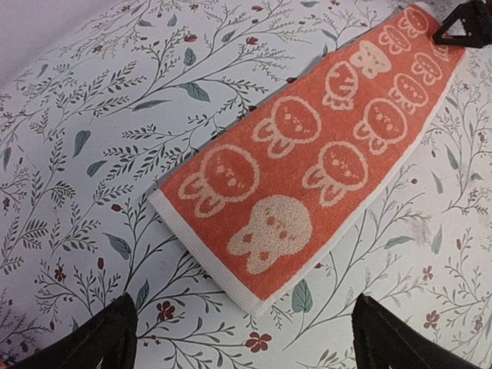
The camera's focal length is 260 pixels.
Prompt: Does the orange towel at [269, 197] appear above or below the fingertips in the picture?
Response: Above

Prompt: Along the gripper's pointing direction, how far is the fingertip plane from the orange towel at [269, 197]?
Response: 11.9 centimeters

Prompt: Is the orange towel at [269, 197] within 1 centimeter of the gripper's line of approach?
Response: No

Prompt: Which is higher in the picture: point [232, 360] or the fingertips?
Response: The fingertips

